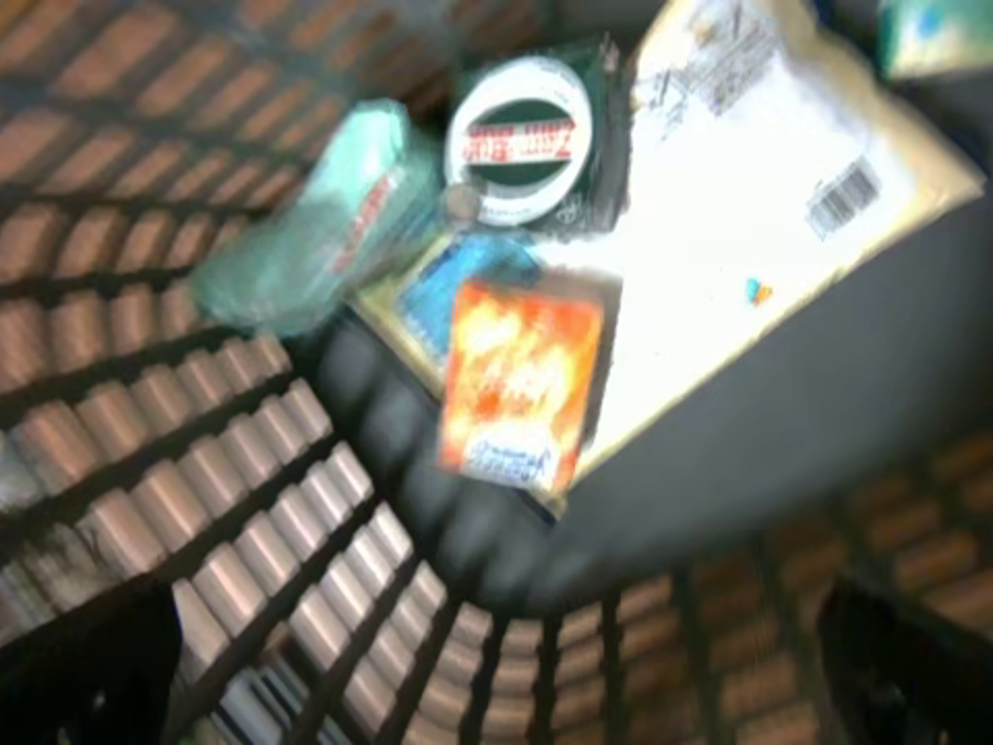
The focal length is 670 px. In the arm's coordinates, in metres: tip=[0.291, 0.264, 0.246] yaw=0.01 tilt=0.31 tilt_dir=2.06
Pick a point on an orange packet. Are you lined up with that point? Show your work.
Orange packet: at (520, 383)
Where the gripper would land: (553, 388)
Offset right in the picture: about -0.012 m
Offset up in the picture: about 0.001 m
Picture right, in the arm's axes = (cos(yaw), sin(yaw)) = (cos(0.01), sin(0.01)) = (1.000, 0.010)
Picture up, in the arm's axes = (-sin(yaw), cos(yaw)) = (-0.010, 1.000)
Move = offset right * picture right + offset up * picture up = -0.012 * (1.000, 0.010) + 0.001 * (-0.010, 1.000) = (-0.012, 0.001) m
Target = tip + move = (0.291, 0.264) + (-0.012, 0.001) = (0.279, 0.265) m
Length of the move = sqrt((-0.012)^2 + 0.001^2) = 0.012 m
Lined up (within 0.02 m)? 0.012 < 0.02, so yes
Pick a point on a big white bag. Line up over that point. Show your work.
Big white bag: at (760, 228)
Where the gripper would land: (553, 388)
Offset right in the picture: about 0.073 m
Offset up in the picture: about 0.058 m
Picture right, in the arm's axes = (cos(yaw), sin(yaw)) = (cos(0.01), sin(0.01)) = (1.000, 0.010)
Picture up, in the arm's axes = (-sin(yaw), cos(yaw)) = (-0.010, 1.000)
Move = offset right * picture right + offset up * picture up = 0.073 * (1.000, 0.010) + 0.058 * (-0.010, 1.000) = (0.072, 0.059) m
Target = tip + move = (0.291, 0.264) + (0.072, 0.059) = (0.363, 0.323) m
Length of the move = sqrt(0.072^2 + 0.059^2) = 0.093 m
Lined up before the move (within 0.02 m)? 0.093 >= 0.02, so no
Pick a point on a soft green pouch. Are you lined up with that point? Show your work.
Soft green pouch: at (313, 218)
Where the gripper would land: (553, 388)
Offset right in the picture: about -0.093 m
Offset up in the picture: about 0.061 m
Picture right, in the arm's axes = (cos(yaw), sin(yaw)) = (cos(0.01), sin(0.01)) = (1.000, 0.010)
Picture up, in the arm's axes = (-sin(yaw), cos(yaw)) = (-0.010, 1.000)
Move = offset right * picture right + offset up * picture up = -0.093 * (1.000, 0.010) + 0.061 * (-0.010, 1.000) = (-0.094, 0.060) m
Target = tip + move = (0.291, 0.264) + (-0.094, 0.060) = (0.197, 0.324) m
Length of the move = sqrt((-0.094)^2 + 0.060^2) = 0.112 m
Lined up (within 0.02 m)? 0.112 >= 0.02, so no
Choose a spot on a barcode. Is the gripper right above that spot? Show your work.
Barcode: at (845, 197)
Where the gripper would land: (553, 388)
Offset right in the picture: about 0.101 m
Offset up in the picture: about 0.069 m
Picture right, in the arm's axes = (cos(yaw), sin(yaw)) = (cos(0.01), sin(0.01)) = (1.000, 0.010)
Picture up, in the arm's axes = (-sin(yaw), cos(yaw)) = (-0.010, 1.000)
Move = offset right * picture right + offset up * picture up = 0.101 * (1.000, 0.010) + 0.069 * (-0.010, 1.000) = (0.100, 0.070) m
Target = tip + move = (0.291, 0.264) + (0.100, 0.070) = (0.391, 0.334) m
Length of the move = sqrt(0.100^2 + 0.070^2) = 0.122 m
Lined up (within 0.02 m)? 0.122 >= 0.02, so no
